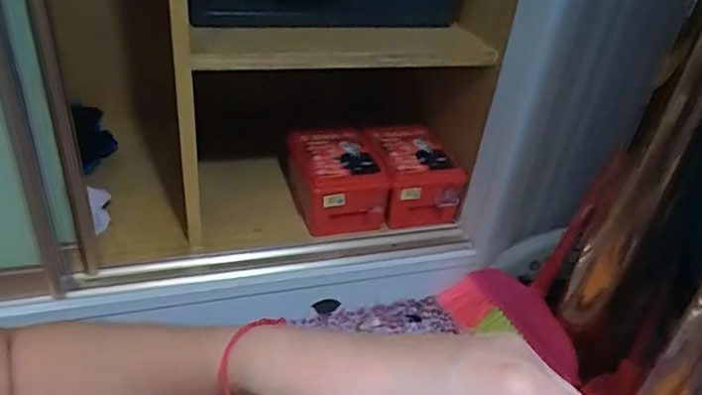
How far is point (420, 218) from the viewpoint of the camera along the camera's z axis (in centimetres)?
93.2

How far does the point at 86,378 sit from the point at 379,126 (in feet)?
2.500

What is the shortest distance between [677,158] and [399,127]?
1.650 feet

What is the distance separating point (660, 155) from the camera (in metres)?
0.602

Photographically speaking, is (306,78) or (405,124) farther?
(405,124)

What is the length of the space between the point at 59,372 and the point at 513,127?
0.687m

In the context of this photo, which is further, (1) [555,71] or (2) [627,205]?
(1) [555,71]

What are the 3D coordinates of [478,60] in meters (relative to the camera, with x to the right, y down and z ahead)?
(0.191, -0.206, 0.828)

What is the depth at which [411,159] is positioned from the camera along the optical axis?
3.045 ft

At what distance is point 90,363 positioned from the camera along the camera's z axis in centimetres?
28.8

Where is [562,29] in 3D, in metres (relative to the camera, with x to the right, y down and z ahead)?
(0.271, -0.215, 0.707)

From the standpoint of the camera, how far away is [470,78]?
869 mm

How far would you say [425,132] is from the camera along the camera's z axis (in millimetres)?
1007

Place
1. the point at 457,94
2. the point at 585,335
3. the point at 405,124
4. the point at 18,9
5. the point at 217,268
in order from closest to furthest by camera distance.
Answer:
the point at 18,9, the point at 585,335, the point at 217,268, the point at 457,94, the point at 405,124

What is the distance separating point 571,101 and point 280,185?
0.557 meters

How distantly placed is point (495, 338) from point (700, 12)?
0.475m

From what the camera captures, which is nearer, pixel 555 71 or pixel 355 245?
pixel 555 71

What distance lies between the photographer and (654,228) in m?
0.637

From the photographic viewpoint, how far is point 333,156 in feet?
2.989

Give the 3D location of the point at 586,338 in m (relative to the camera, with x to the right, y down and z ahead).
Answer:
(0.312, 0.187, 0.731)

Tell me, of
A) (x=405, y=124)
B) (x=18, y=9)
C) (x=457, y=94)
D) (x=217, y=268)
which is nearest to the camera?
(x=18, y=9)

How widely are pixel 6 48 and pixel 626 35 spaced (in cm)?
78.7

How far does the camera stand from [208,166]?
1.101 metres
